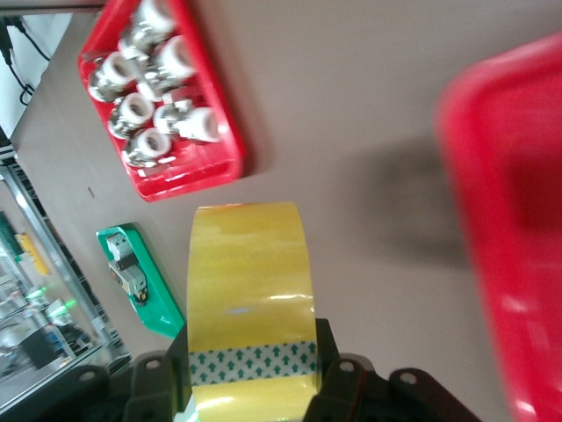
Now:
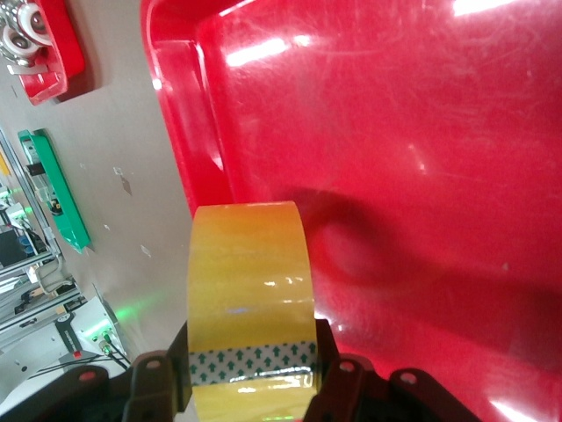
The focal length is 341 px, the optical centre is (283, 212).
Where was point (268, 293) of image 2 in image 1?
moved
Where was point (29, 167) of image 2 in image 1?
[118, 262]
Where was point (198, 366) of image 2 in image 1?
moved
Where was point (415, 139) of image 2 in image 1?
out of view
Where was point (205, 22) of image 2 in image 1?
[517, 90]
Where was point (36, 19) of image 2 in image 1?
[208, 121]
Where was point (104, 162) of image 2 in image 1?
hidden
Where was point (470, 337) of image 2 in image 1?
out of view
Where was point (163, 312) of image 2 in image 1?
hidden
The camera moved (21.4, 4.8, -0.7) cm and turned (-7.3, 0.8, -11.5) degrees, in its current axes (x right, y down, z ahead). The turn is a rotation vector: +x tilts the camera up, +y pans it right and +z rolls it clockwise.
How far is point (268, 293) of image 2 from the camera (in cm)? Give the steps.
Same point in image 1: it moved, so can't triangulate
Depth ≈ 12.3 cm
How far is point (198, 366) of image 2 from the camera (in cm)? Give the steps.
Same point in image 1: it moved, so can't triangulate
Depth ≈ 12.0 cm
